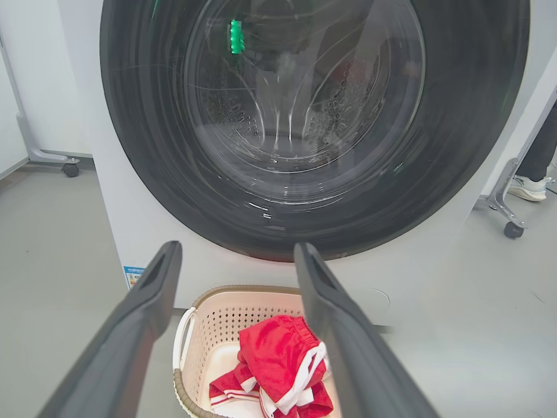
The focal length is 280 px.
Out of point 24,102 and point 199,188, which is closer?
point 199,188

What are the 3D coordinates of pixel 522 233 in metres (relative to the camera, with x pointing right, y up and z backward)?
(0.843, -0.087, -1.054)

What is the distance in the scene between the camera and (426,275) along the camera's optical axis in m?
0.534

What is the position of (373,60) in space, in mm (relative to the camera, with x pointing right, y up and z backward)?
(115, 181, -367)

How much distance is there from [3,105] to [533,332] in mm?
1718

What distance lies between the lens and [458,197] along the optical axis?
44.8 centimetres

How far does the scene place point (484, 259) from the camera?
933 mm

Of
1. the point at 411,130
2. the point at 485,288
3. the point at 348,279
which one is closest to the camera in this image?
the point at 411,130

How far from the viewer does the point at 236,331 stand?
1.753ft

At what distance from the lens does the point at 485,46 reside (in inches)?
12.18

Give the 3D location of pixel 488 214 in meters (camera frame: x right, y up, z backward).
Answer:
(0.827, -0.024, -1.201)

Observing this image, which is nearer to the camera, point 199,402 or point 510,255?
point 199,402

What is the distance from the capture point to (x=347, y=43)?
361mm

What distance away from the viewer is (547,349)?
0.660 metres

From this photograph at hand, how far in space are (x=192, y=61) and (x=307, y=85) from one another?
0.153m

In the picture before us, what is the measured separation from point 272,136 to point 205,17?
0.555 feet

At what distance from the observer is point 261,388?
40.9cm

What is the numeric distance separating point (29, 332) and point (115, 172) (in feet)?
1.344

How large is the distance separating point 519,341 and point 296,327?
57.6cm

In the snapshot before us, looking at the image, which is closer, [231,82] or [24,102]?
[231,82]

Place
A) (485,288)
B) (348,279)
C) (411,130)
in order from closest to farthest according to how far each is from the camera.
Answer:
(411,130) → (348,279) → (485,288)

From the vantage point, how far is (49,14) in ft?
2.696

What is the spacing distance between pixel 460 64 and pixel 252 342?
0.442m
